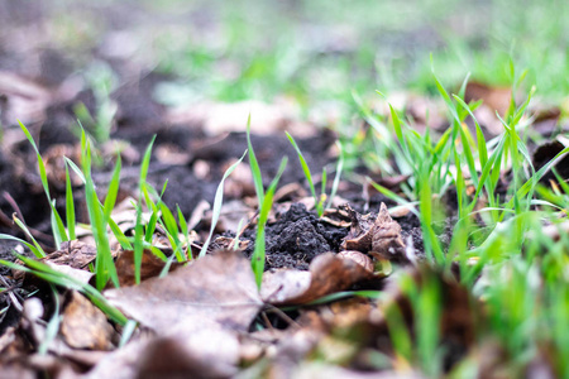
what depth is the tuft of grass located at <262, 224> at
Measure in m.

0.388

